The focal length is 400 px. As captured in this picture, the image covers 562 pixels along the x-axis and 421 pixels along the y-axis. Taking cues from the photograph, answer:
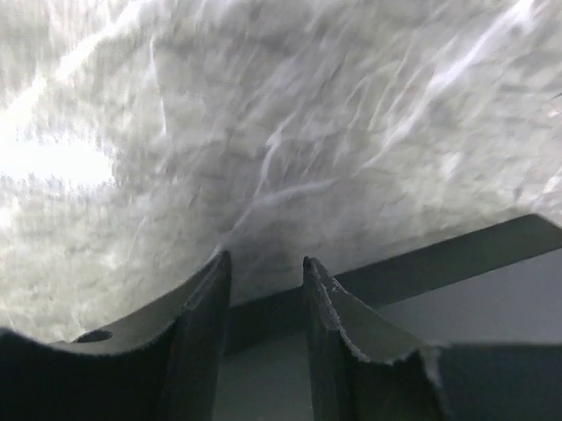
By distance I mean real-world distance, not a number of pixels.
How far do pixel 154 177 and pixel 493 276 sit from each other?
0.438 ft

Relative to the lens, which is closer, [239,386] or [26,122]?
[26,122]

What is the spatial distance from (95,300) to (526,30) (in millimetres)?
182

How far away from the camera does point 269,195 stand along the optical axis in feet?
0.47

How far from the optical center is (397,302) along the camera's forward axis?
154mm

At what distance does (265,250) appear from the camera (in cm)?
15.4

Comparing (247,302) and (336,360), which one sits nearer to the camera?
(336,360)

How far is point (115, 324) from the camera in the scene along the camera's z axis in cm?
8.3

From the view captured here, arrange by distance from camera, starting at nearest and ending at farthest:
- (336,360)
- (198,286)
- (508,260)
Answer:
(336,360)
(198,286)
(508,260)

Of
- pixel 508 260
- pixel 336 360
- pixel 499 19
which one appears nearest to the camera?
pixel 336 360

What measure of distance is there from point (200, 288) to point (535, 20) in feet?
0.47

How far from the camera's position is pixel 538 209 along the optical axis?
17.5 cm

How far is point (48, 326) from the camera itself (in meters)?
0.15

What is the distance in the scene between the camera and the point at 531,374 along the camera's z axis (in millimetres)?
32

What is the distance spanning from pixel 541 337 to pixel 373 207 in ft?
0.33

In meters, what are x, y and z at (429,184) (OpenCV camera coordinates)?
(0.058, -0.010, 0.157)

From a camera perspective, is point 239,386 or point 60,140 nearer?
point 60,140

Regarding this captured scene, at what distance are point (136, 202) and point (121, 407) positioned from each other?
0.09 metres

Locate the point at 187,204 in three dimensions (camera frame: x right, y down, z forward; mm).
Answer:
(-32, -2, 139)

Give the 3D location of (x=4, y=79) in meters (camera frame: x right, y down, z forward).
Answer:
(-0.077, -0.037, 0.112)

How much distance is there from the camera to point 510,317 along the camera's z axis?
169 millimetres

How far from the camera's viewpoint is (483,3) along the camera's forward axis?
13.2 cm

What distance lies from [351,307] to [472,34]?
0.10 m
